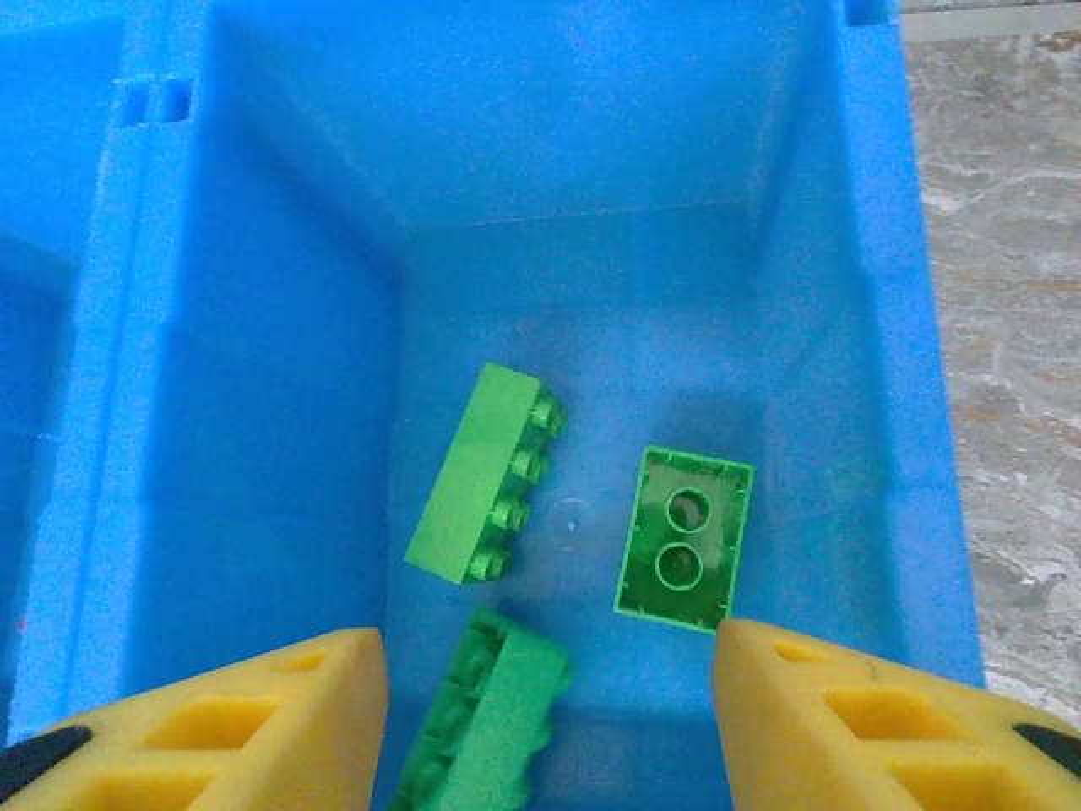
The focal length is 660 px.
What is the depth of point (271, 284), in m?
0.174
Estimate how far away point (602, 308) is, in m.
0.229
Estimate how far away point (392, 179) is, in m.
0.210
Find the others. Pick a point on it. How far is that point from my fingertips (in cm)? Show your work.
Where the fingertips would meet: pixel (550, 656), depth ≈ 9.3 cm
Others: pixel (492, 475), depth ≈ 19.2 cm
Ahead = object depth − fingertip depth = 19.2 − 9.3 = 9.9 cm
Right of the fingertips ≈ -1.6 cm
Down from the fingertips ≈ -1.5 cm
Distance = √(ahead² + right² + down²) = √(9.9² + (-1.6)² + (-1.5)²) = 10.1 cm
